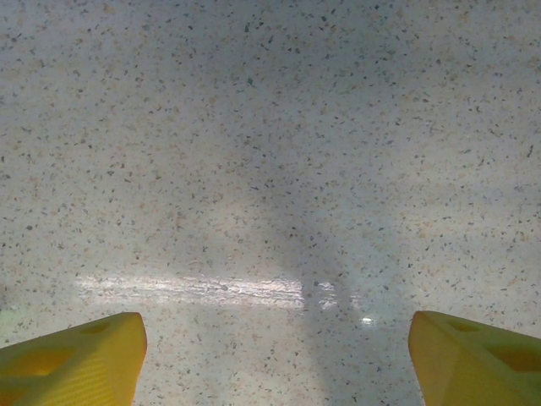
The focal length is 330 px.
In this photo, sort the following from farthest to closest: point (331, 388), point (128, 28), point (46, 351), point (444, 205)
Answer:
1. point (331, 388)
2. point (444, 205)
3. point (128, 28)
4. point (46, 351)

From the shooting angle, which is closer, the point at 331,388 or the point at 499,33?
the point at 499,33

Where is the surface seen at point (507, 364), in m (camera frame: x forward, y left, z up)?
(0.070, -0.051, -0.034)

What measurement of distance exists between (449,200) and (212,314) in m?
0.184

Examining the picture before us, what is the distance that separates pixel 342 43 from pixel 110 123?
0.157 m

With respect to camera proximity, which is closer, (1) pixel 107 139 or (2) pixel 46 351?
(2) pixel 46 351

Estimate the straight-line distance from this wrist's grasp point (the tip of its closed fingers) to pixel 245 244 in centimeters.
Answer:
13.9

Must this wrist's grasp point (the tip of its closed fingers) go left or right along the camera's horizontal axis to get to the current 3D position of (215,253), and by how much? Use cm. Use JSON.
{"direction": "left", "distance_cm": 4.1}

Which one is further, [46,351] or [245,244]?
[245,244]

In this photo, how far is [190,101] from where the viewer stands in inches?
8.34

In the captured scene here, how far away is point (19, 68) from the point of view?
20.7cm

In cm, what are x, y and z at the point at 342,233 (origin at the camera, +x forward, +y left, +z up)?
(22.9, -4.9, -1.8)

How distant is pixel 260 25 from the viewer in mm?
203

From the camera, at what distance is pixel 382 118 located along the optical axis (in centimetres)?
21.5

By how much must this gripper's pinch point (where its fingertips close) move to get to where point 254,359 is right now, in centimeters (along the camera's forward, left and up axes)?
(15.4, 1.5, -8.0)

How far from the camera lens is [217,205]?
0.225m

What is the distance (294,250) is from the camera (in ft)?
0.759

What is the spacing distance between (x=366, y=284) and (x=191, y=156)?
15.1 centimetres

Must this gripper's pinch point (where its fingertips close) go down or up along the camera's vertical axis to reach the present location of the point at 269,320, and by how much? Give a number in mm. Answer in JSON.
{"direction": "down", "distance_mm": 48}

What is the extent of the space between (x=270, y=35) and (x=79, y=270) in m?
0.206

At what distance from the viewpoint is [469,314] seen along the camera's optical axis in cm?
24.1

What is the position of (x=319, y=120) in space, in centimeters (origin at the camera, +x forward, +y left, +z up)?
(21.5, -3.1, 5.6)

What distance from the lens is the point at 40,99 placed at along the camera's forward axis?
21.1 centimetres

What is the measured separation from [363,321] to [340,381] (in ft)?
0.170

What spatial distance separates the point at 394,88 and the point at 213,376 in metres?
0.242

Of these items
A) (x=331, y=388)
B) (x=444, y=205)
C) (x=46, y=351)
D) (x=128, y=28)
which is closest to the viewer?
(x=46, y=351)

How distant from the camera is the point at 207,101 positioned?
0.212 metres
